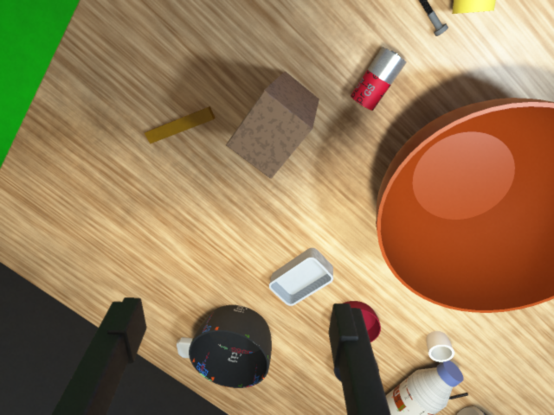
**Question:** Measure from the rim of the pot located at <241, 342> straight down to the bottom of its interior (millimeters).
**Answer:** 51

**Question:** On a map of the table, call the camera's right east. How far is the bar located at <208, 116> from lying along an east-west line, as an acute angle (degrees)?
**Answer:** 21

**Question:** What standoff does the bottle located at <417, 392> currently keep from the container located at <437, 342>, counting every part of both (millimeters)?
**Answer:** 5

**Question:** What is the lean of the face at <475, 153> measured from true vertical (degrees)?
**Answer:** 90

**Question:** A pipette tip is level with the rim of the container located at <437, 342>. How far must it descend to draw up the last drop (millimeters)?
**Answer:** 22

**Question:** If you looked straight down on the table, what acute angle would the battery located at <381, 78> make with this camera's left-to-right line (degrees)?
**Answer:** 61

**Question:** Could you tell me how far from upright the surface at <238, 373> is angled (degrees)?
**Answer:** 4

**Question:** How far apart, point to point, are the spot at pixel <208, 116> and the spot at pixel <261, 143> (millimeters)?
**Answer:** 135

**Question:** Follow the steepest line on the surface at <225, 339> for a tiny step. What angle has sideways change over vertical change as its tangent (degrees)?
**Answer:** 90

